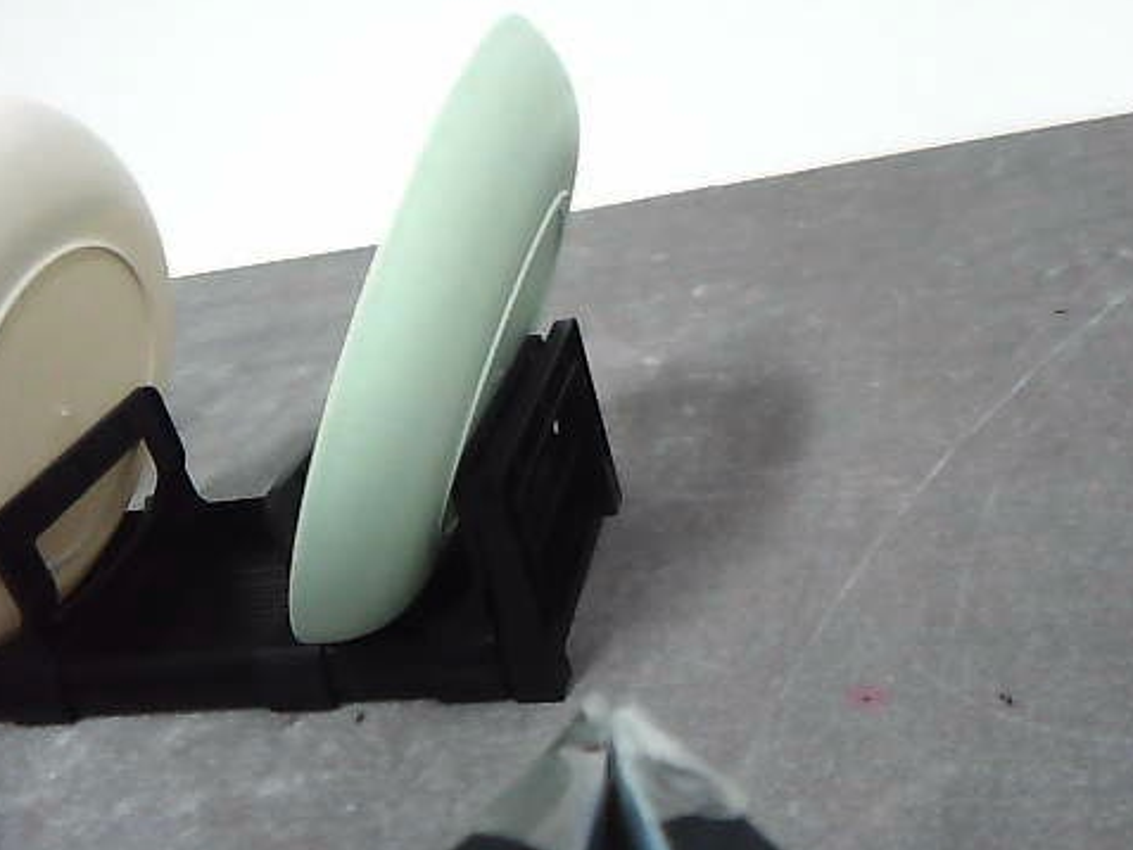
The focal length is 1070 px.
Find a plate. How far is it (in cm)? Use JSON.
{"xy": [459, 276], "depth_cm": 24.8}
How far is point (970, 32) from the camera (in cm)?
66.1
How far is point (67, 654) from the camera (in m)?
0.371
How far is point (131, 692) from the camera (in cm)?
36.6
